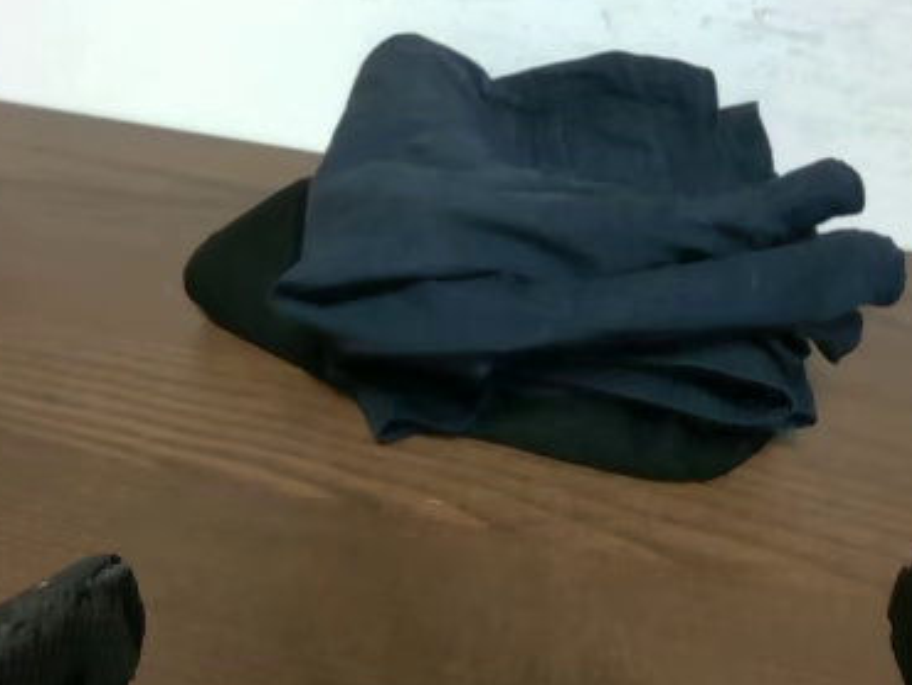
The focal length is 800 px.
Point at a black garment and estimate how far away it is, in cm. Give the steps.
Position in the image: (568, 247)
Edge pixels: (306, 231), (903, 279)
Apparent span = √((903 − 306)² + (279 − 231)²) = 599 px
Real span ≈ 25.1 cm
Distance = focal length × real span ÷ apparent span = 800 × 25.1 ÷ 599 = 33.5 cm
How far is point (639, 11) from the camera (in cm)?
55.1
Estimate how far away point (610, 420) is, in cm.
35.1
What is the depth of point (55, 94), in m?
0.64
